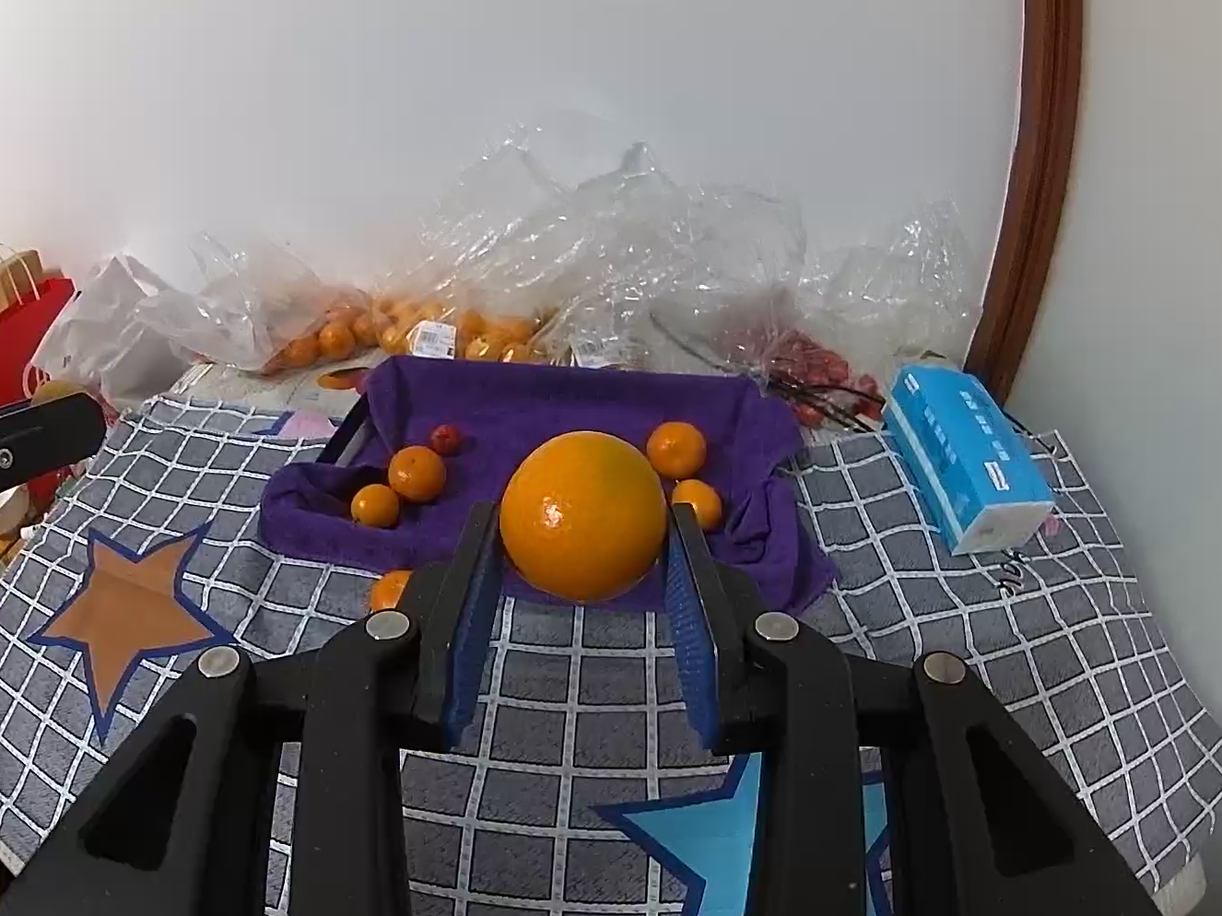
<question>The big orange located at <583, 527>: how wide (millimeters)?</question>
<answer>32 mm or so.</answer>
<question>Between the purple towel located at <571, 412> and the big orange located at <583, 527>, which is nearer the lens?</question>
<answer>The big orange is closer.</answer>
